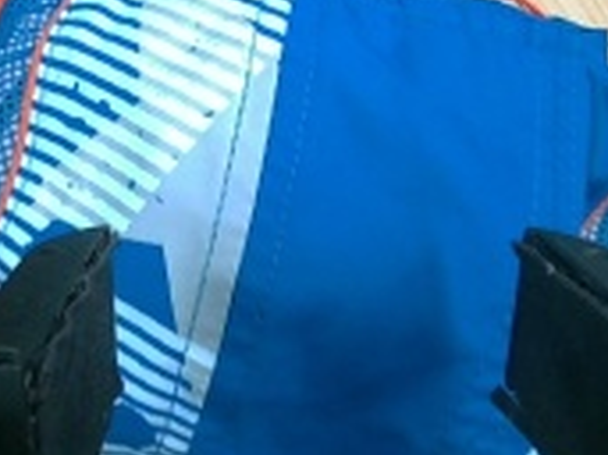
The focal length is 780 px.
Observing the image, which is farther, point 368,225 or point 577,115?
point 577,115

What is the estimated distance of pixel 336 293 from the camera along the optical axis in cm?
12.5

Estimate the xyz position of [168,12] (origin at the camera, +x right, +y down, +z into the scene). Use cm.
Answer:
(-2.4, -3.8, 13.4)

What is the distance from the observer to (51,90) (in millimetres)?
135

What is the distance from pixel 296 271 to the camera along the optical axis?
0.124 metres

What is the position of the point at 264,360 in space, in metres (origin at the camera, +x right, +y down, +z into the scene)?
(-0.007, 0.022, 0.128)

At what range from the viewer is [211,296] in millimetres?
125

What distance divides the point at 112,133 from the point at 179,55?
1.8cm

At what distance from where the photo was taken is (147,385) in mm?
129

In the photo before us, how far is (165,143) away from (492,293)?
6.0cm

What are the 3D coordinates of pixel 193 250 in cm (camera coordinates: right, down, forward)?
(-1.8, 0.4, 12.5)

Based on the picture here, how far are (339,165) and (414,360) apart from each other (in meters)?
0.035

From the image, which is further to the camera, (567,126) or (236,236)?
(567,126)

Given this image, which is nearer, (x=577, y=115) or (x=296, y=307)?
(x=296, y=307)

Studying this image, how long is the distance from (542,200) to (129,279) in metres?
0.072

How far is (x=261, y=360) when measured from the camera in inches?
5.03

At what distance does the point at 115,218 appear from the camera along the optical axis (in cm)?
12.7

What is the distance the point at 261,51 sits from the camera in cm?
12.8

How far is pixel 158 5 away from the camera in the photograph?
135mm
